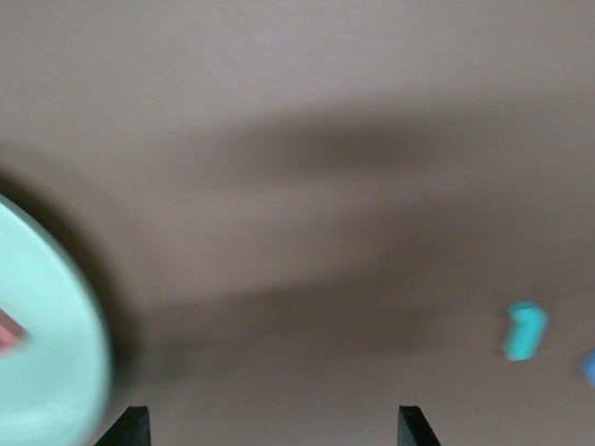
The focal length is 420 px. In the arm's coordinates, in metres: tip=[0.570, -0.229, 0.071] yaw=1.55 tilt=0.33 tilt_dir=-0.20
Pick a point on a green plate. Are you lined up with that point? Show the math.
Green plate: pixel (29, 404)
Going straight down, the gripper lands at: (291, 311)
Offset right in the image: about -0.164 m
Offset up in the image: about -0.062 m
Image right, in the arm's axes = (cos(yaw), sin(yaw)) = (cos(1.55), sin(1.55)) = (0.021, 1.000)
Image up, in the arm's axes = (-sin(yaw), cos(yaw)) = (-1.000, 0.021)
Move = offset right * image right + offset up * image up = -0.164 * (0.021, 1.000) + (-0.062) * (-1.000, 0.021) = (0.059, -0.165) m
Target = tip + move = (0.570, -0.229) + (0.059, -0.165) = (0.629, -0.394) m
Distance to move = sqrt(0.059^2 + (-0.165)^2) = 0.175 m
Lined up (within 0.02 m)? 0.175 >= 0.02, so no
